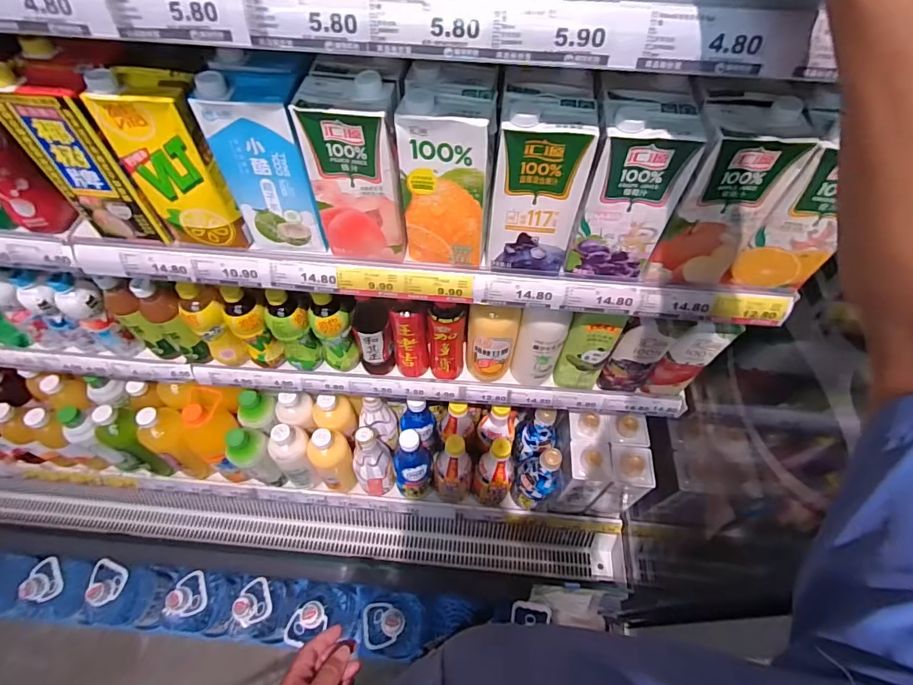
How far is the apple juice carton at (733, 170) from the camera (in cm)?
49.5
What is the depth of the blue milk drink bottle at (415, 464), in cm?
99.4
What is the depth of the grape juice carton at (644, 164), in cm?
50.6
